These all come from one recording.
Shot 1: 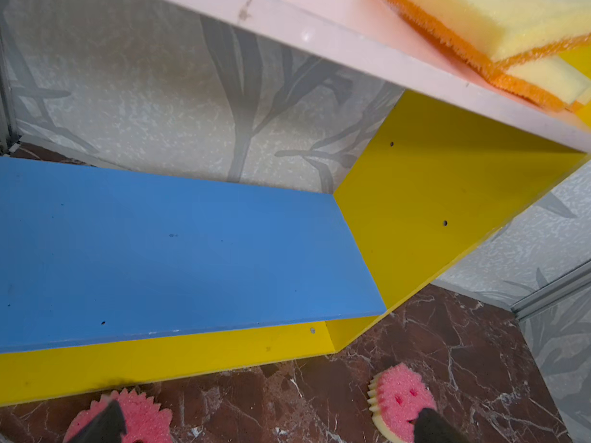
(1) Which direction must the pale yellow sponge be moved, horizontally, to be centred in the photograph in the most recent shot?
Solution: Left
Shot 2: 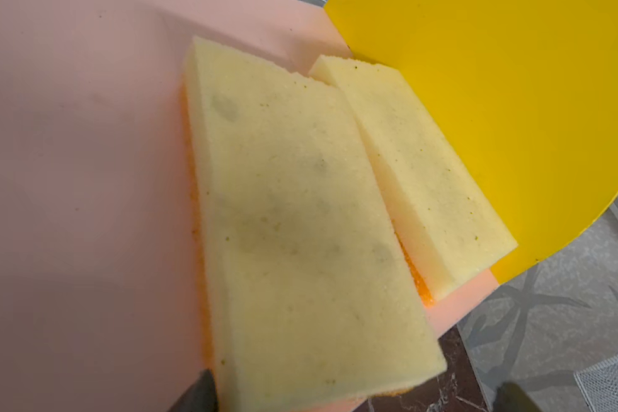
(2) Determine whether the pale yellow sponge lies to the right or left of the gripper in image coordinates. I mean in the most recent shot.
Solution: Right
